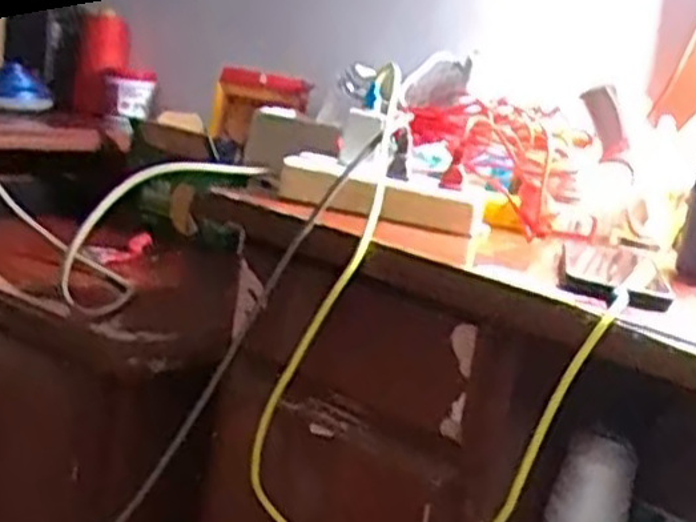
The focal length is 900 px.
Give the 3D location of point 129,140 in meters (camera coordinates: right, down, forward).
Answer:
(-0.296, -0.164, 1.236)

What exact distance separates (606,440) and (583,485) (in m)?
0.043

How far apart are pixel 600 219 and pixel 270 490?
1.392 feet

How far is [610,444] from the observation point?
755mm

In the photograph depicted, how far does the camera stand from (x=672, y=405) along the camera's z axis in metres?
0.751

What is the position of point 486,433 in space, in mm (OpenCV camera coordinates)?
(105, 131, 679)

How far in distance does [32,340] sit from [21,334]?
22 millimetres

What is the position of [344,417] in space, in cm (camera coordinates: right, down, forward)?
(-0.3, 13.1, 75.2)

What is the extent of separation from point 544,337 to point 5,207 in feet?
1.891

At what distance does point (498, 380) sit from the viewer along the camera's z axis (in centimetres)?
66.4

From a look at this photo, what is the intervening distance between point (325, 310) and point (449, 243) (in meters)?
0.136

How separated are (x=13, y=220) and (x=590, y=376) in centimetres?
59.0

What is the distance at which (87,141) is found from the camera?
3.830ft

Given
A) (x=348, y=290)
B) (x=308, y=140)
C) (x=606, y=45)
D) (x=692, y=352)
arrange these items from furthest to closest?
(x=606, y=45) > (x=308, y=140) > (x=348, y=290) > (x=692, y=352)

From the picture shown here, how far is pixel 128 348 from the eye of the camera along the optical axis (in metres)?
0.819

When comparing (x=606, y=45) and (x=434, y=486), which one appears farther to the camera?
(x=606, y=45)

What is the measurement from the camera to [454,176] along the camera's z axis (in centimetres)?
80.0

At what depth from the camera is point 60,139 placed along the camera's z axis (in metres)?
1.096

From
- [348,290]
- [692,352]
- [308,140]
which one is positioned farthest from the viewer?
[308,140]

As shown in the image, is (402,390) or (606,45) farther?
(606,45)

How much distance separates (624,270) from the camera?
0.899m

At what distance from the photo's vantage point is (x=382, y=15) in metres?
1.234
